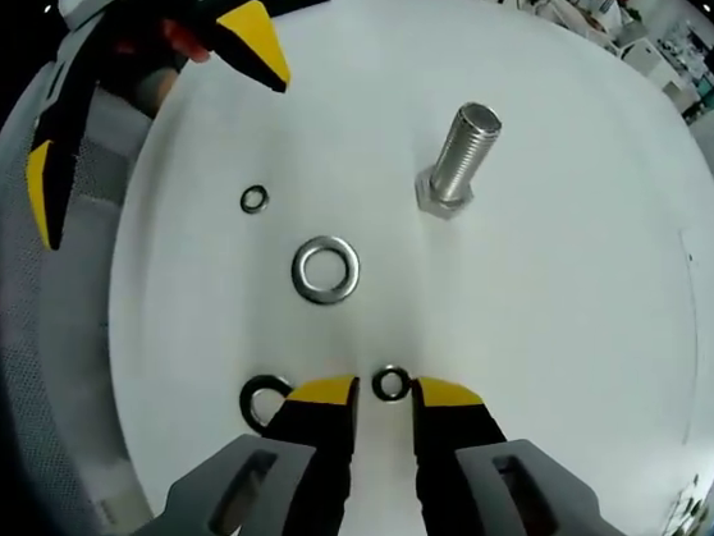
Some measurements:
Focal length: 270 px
Is the point at (270, 197) or is the point at (324, 33) the farther one from the camera? Tell me briefly.
=> The farther one is the point at (324, 33).
For the log: distance between the point at (146, 201) and the point at (324, 33)? Answer in centimetres. Tell me briefly.
=> Straight line: 22.9 centimeters.
how far the point at (188, 378) from the point at (201, 160)
Answer in centimetres. Tell me briefly.
=> I get 14.3 centimeters.
How much distance lies between the point at (225, 78) and the point at (270, 197), point to point? Answer in centimetres. Tell me briefly.
=> About 15.5 centimeters, straight-line.
camera to the point at (188, 378) distance pls
Answer in centimetres. Tell me briefly.
=> Estimated at 12.6 centimeters.
Estimate the camera's range to the point at (146, 201). Answer in centimetres. Tell me briefly.
=> Somewhere near 15.5 centimeters.
What is the depth value of the point at (201, 160)? Answer in centimetres. Tell me briefly.
=> That's 16.0 centimeters.
